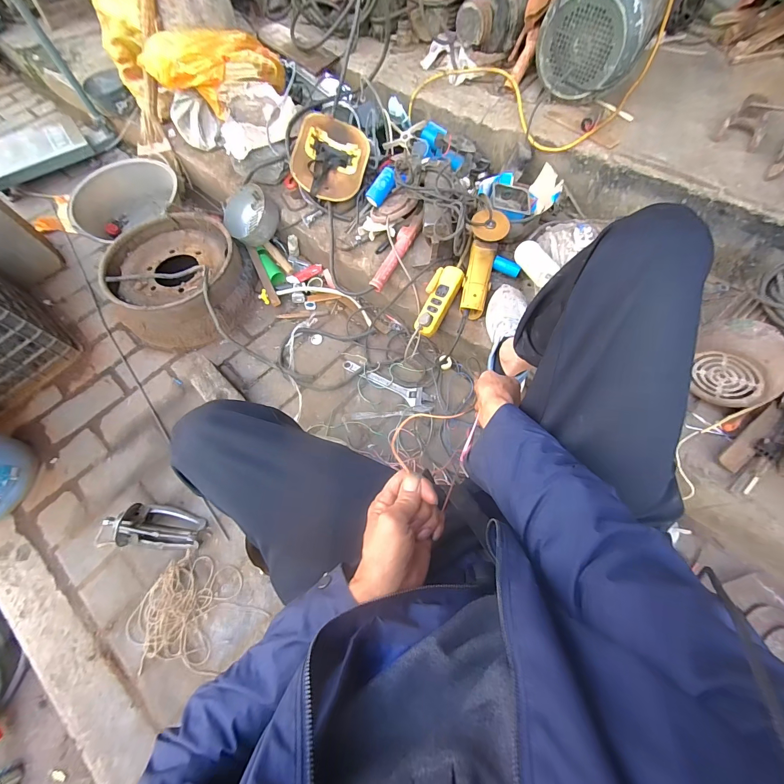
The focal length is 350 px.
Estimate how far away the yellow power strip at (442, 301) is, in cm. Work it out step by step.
Opposite edges: (455, 266), (418, 333)
True size across the line of sight ≈ 20.4 cm
Size in pixels = √((455 - 418)² + (333 - 266)²) = 77 px
Depth = focal length × true size / size in pixels = 350 × 20.4 / 77 = 92.7 cm
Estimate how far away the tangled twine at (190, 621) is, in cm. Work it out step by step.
Opposite edges: (127, 619), (271, 618)
True size across the line of sight ≈ 32.3 cm
Size in pixels = √((271 - 127)² + (619 - 618)²) = 144 px
Depth = focal length × true size / size in pixels = 350 × 32.3 / 144 = 78.5 cm
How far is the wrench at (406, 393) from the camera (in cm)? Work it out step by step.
Opposite edges: (347, 360), (431, 409)
True size across the line of sight ≈ 28.1 cm
Size in pixels = √((431 - 347)² + (409 - 360)²) = 97 px
Depth = focal length × true size / size in pixels = 350 × 28.1 / 97 = 101.4 cm
